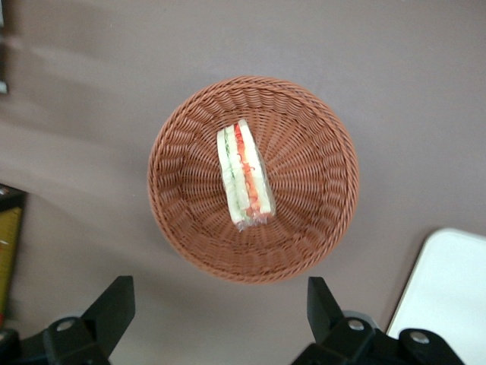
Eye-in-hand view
Sliding the camera sideways to centre the basket at 328,151, which way should it move, right or left?

right

Of the two upright gridlines in a rule-of-thirds overlay, which one, left or right, is more distant from the basket at 328,151?

left

